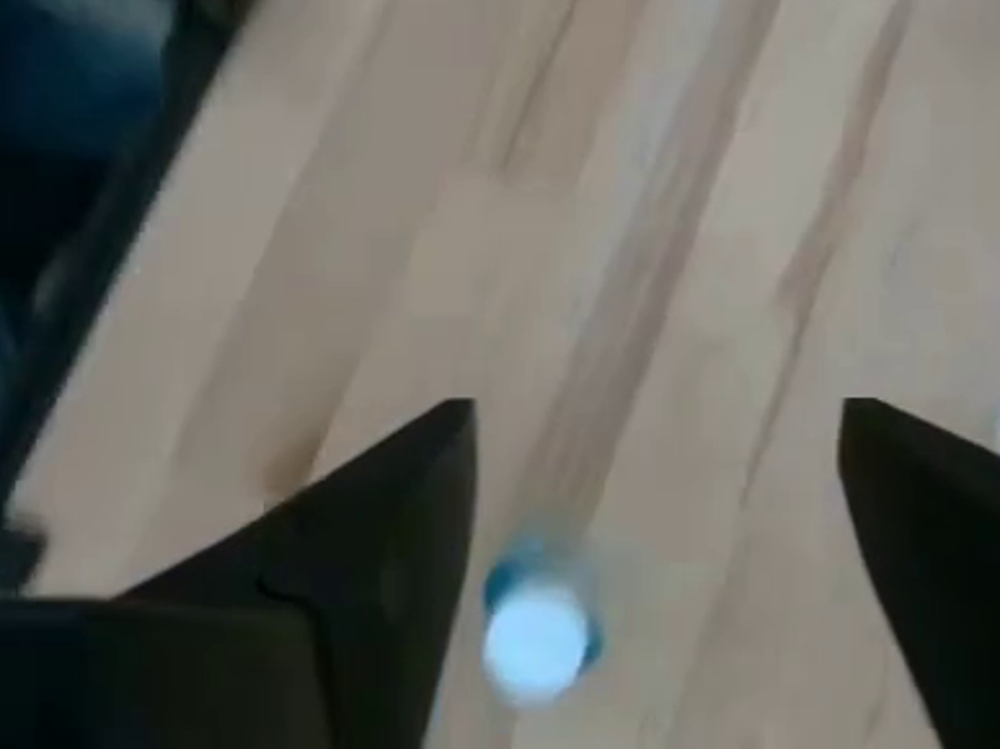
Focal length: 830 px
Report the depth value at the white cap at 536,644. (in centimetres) Approx. 18.6 centimetres.
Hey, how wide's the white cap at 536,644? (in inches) Approx. 1.0 inches.
